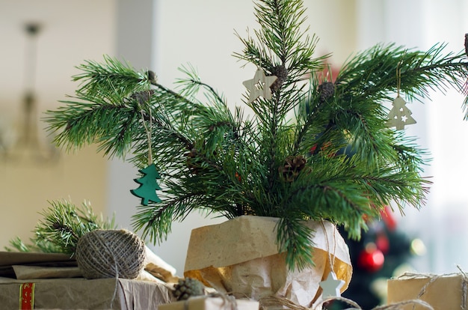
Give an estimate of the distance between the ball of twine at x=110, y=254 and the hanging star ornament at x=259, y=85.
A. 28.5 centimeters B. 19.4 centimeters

A

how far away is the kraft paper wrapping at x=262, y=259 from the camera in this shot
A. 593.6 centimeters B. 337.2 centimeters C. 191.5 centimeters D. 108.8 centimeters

D

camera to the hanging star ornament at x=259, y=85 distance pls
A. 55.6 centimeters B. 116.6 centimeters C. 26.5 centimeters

B

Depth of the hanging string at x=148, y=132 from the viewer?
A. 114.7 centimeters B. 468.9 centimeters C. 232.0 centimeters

A

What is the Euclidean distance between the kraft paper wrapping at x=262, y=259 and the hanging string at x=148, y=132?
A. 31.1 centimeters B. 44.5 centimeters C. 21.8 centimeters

C

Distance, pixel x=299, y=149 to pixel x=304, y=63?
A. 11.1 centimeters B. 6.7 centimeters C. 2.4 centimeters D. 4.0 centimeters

A

